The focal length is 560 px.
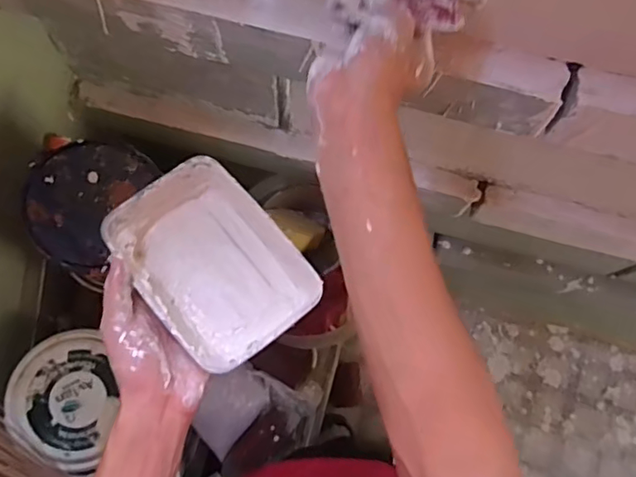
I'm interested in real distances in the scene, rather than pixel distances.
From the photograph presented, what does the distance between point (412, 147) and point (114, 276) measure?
448 millimetres

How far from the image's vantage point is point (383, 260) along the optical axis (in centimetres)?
34.1

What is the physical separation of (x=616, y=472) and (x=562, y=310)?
42.4 centimetres

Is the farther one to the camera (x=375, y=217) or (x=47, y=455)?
(x=47, y=455)

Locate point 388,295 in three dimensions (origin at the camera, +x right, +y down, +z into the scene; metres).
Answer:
(0.043, 0.035, 0.342)

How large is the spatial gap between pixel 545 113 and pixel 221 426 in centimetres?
62.9

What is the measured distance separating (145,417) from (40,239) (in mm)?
301

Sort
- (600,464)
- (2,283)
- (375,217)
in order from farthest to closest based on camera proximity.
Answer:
(600,464) → (2,283) → (375,217)

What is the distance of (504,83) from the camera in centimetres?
49.6

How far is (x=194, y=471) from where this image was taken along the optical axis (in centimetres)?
91.7

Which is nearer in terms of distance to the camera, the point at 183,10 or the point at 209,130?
the point at 183,10

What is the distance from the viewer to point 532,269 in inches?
40.05

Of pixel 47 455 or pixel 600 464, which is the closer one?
pixel 47 455

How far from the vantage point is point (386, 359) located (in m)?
0.348

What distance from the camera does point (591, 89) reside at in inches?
19.35

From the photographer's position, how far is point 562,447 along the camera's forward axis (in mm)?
1449

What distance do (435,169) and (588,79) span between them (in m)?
0.276

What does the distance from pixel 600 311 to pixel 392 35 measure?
1367mm

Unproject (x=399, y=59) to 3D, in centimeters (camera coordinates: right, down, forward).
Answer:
(5.1, -11.2, 34.5)

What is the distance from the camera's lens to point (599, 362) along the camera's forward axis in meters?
1.483

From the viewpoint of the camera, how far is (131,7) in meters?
0.527

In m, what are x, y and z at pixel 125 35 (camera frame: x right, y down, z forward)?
(-0.241, -0.255, 0.689)

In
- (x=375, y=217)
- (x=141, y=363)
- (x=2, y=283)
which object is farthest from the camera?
(x=2, y=283)
